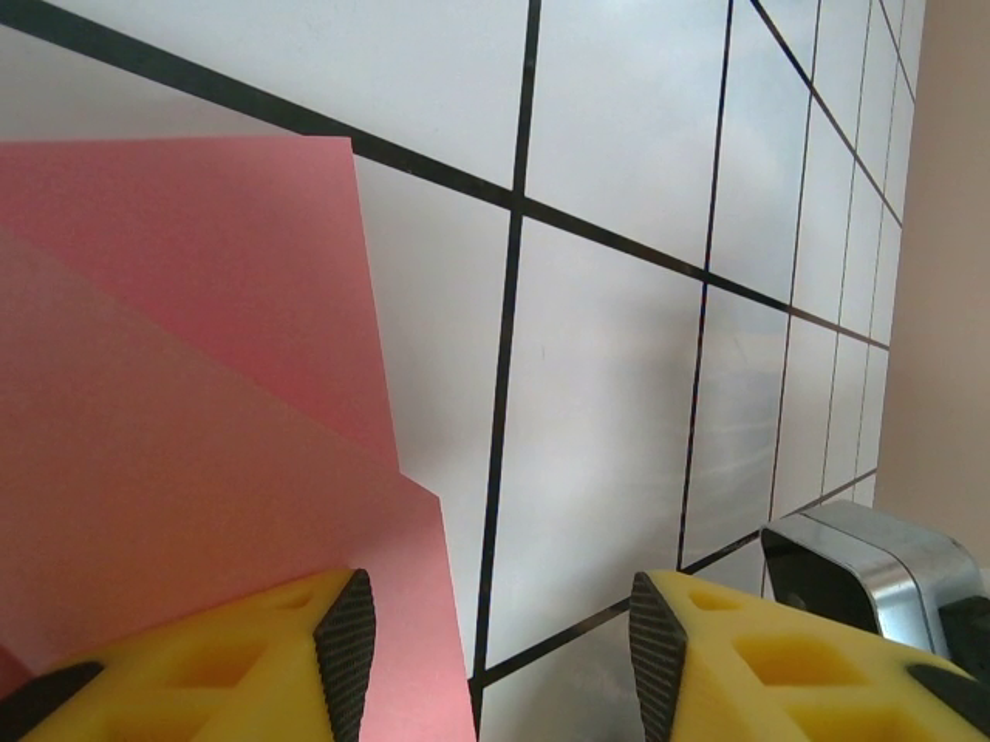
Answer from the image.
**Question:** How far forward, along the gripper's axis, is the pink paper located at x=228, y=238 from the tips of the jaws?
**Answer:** About 1.1 cm

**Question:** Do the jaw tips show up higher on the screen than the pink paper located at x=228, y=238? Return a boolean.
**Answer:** False

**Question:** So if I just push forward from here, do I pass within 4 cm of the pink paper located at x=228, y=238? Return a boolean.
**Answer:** False

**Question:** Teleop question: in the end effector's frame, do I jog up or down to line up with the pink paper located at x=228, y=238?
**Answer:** Up

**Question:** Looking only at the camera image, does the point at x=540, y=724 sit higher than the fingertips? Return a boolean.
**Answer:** False

